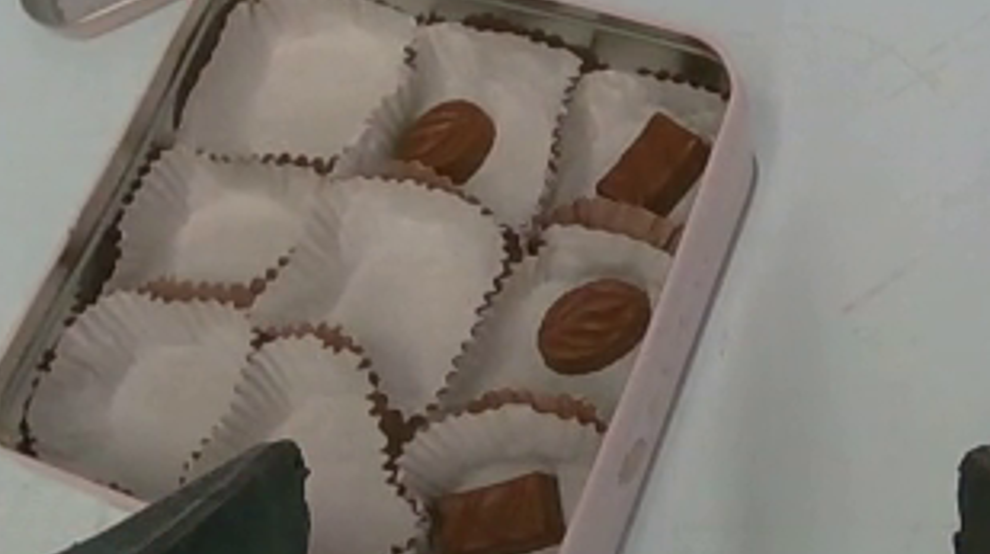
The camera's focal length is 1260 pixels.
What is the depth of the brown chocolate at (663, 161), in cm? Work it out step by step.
True size ≈ 2.8 cm
Opposite edges: (631, 202), (687, 132)
Size in pixels = √((687 - 631)² + (202 - 132)²) = 90 px
Distance = focal length · true size / size in pixels = 1260 · 2.8 / 90 = 39.2 cm
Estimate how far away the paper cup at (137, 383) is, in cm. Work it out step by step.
True size ≈ 6.0 cm
Opposite edges: (99, 479), (170, 301)
Size in pixels = √((170 - 99)² + (479 - 301)²) = 192 px
Distance = focal length · true size / size in pixels = 1260 · 6.0 / 192 = 39.4 cm
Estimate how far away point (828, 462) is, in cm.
36.7
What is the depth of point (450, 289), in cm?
38.3
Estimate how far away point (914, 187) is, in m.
0.392
